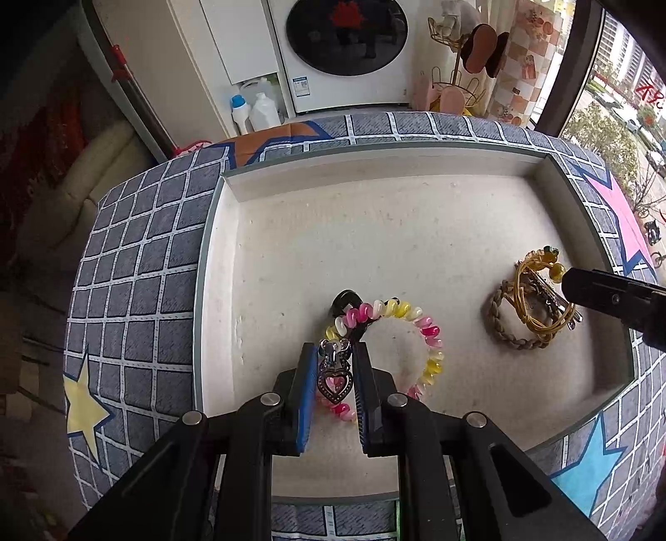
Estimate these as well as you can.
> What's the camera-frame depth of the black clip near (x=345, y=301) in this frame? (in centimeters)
15.3 cm, roughly.
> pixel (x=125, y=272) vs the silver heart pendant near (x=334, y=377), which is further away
That's pixel (x=125, y=272).
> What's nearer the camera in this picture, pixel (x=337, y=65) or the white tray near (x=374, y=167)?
The white tray near (x=374, y=167), it seems.
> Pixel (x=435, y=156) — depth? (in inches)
I'd say 6.7 in.
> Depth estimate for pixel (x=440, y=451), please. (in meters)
Close to 0.055 m.
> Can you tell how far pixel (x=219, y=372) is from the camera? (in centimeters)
13.6 cm, roughly.
